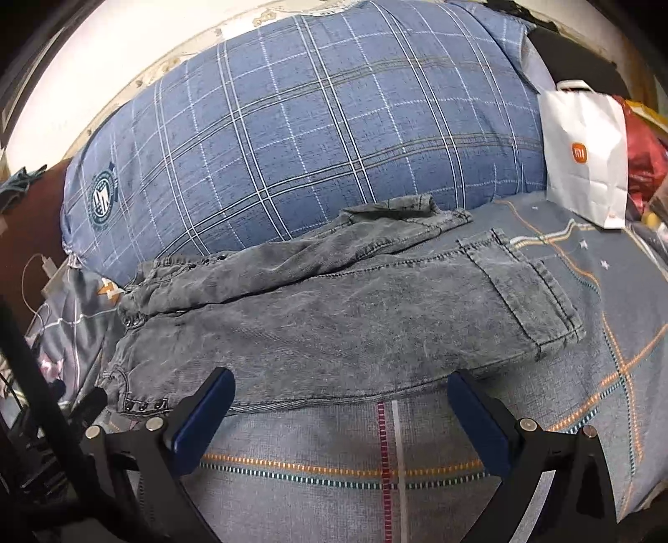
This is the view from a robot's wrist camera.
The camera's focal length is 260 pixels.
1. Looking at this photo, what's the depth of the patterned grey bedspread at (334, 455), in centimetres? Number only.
14.6
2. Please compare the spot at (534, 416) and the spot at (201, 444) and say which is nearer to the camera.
spot at (201, 444)
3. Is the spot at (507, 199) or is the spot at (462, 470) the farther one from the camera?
spot at (507, 199)
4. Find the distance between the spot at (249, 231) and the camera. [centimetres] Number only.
41.9
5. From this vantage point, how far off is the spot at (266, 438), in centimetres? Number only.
16.4
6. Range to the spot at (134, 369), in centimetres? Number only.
25.1
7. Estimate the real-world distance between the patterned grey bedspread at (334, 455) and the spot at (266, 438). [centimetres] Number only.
5.5
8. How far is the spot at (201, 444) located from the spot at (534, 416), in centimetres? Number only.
18.7
